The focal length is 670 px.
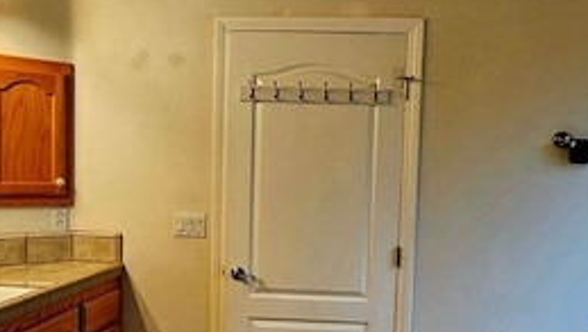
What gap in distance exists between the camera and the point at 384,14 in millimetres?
2972

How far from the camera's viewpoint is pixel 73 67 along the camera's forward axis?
3.12m

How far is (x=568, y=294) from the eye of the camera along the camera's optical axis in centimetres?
288

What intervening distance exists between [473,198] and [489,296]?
1.45ft

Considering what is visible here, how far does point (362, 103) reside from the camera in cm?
296

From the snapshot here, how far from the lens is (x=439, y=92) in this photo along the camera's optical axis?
9.63 ft

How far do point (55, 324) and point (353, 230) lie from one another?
129cm

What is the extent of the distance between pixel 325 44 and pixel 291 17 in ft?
0.63

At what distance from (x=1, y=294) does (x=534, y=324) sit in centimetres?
220

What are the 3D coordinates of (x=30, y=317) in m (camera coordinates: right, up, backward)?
(-0.91, -0.53, -2.31)

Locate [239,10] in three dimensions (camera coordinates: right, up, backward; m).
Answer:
(-0.23, 0.68, -3.05)

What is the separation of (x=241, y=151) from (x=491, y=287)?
1.27 meters

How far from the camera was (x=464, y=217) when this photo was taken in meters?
2.92

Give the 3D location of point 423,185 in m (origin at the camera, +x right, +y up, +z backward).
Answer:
(0.57, -0.09, -2.94)

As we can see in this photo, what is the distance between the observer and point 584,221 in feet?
9.42

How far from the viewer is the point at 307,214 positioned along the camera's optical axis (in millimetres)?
3003

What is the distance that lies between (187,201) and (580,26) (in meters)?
1.87

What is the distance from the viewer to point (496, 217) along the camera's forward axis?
9.54 feet
